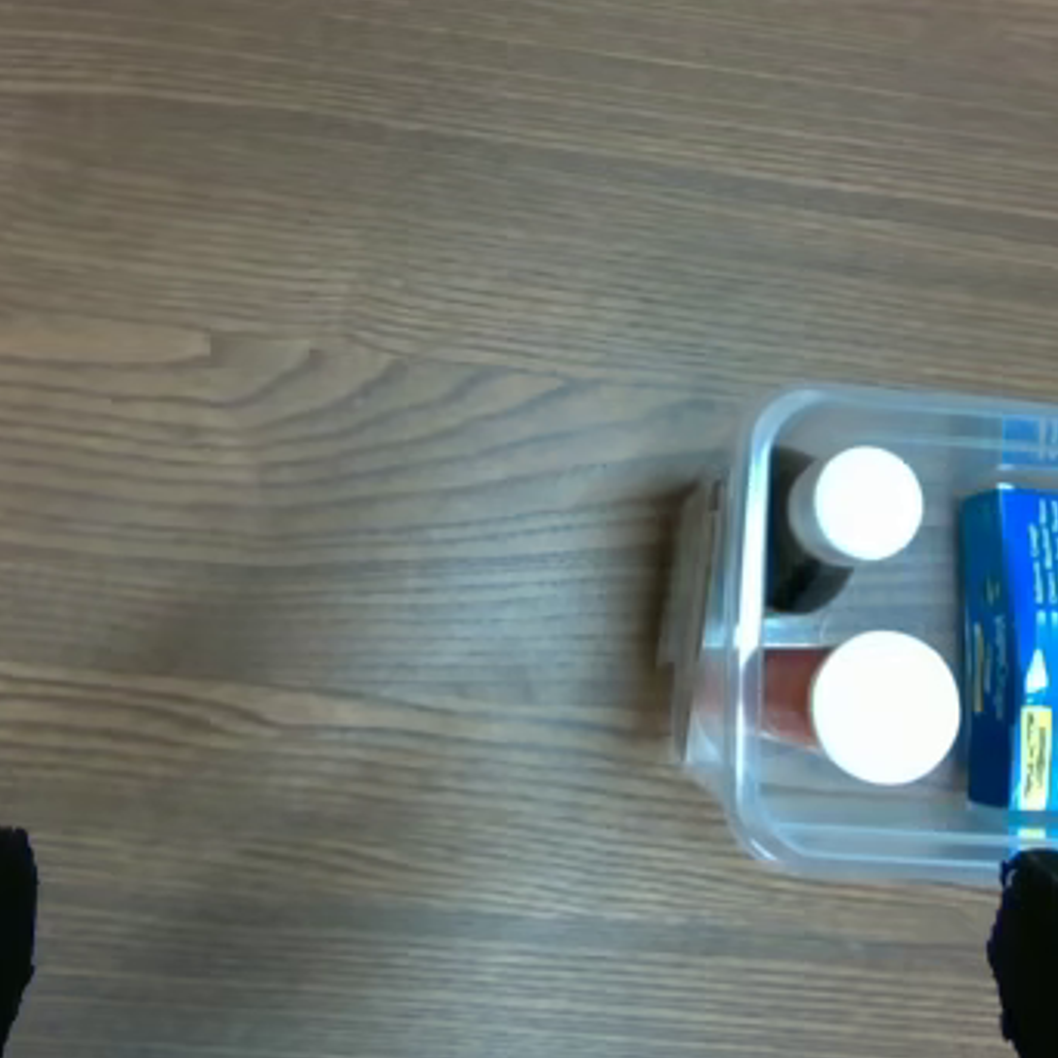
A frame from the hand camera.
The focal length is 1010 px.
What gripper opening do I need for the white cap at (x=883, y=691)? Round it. around 3 centimetres
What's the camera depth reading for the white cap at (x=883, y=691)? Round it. around 23 centimetres
